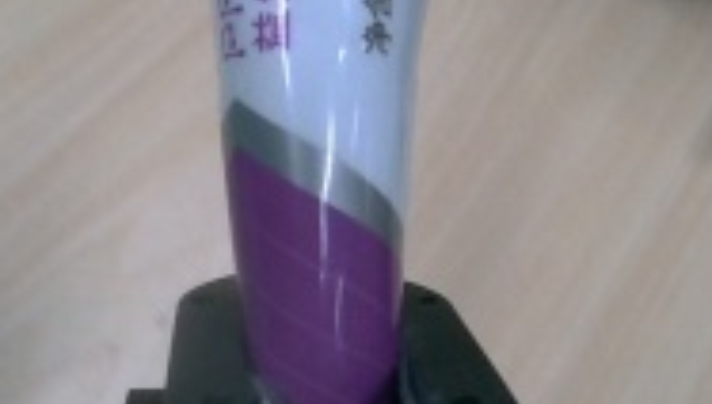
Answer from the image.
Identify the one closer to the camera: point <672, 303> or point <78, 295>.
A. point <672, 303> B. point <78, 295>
B. point <78, 295>
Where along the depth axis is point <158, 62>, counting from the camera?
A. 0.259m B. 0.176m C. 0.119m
A. 0.259m
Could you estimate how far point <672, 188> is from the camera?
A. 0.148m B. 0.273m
B. 0.273m
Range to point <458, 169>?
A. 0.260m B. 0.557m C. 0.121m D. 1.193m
A. 0.260m
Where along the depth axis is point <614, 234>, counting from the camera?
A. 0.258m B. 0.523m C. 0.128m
A. 0.258m
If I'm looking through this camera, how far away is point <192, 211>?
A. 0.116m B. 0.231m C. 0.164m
B. 0.231m
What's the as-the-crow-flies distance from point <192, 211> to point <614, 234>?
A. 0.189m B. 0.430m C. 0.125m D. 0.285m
C. 0.125m
